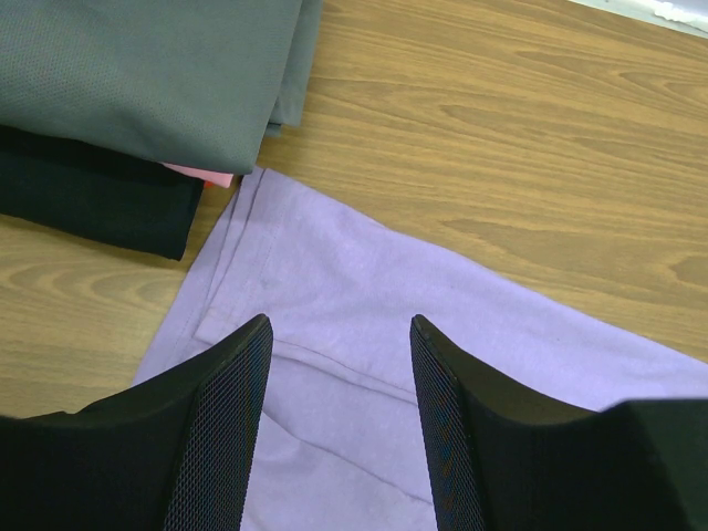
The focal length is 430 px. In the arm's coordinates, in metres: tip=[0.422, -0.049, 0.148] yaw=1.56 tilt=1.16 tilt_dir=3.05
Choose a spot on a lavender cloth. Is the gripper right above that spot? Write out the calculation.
Lavender cloth: pixel (340, 282)
Going straight down, the gripper lands at: (309, 356)
Offset right in the picture ≈ 0.018 m
Offset up in the picture ≈ 0.047 m
Picture right, in the arm's axes = (cos(yaw), sin(yaw)) = (cos(1.56), sin(1.56)) = (0.011, 1.000)
Picture up, in the arm's axes = (-sin(yaw), cos(yaw)) = (-1.000, 0.011)
Move = offset right · picture right + offset up · picture up = 0.018 · (0.011, 1.000) + 0.047 · (-1.000, 0.011) = (-0.047, 0.019) m
Goal = tip + move = (0.422, -0.049) + (-0.047, 0.019) = (0.375, -0.030) m
Length of the move = √((-0.047)² + 0.019²) = 0.051 m
Lined up (within 0.02 m)? 0.051 ≥ 0.02, so no
